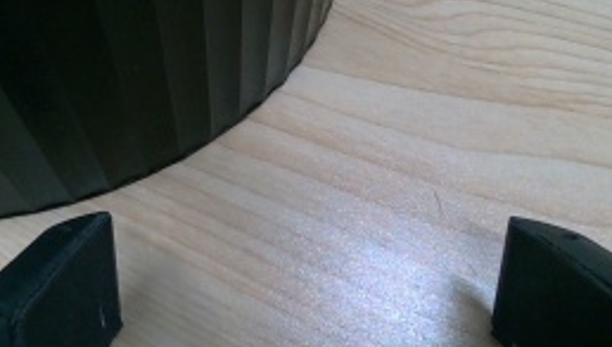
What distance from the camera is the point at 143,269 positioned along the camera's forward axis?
104mm

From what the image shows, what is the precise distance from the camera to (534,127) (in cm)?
13.4

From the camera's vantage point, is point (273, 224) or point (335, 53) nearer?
point (273, 224)

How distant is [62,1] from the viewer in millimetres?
71

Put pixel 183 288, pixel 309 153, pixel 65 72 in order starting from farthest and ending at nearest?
pixel 309 153 > pixel 183 288 > pixel 65 72

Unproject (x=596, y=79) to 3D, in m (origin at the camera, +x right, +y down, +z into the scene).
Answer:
(0.076, -0.025, 0.145)

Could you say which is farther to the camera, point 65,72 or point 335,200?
point 335,200

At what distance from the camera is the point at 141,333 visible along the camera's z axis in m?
0.097

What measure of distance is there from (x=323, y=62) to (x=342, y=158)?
3.1 centimetres

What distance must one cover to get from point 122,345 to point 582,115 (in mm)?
123

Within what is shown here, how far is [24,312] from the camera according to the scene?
0.184 ft

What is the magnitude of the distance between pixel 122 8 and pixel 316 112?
0.204 feet

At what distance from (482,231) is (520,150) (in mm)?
26

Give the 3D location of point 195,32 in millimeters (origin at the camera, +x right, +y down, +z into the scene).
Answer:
(-20, -25, 92)

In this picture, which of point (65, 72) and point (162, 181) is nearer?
point (65, 72)

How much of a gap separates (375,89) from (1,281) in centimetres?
10.0

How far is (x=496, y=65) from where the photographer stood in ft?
0.475

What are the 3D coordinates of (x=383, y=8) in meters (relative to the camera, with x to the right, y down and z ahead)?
(0.022, -0.047, 0.154)

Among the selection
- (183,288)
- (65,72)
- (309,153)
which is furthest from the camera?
(309,153)

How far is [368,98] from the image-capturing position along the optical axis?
135 millimetres

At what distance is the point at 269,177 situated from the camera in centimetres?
11.9

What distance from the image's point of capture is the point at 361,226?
11.4 cm
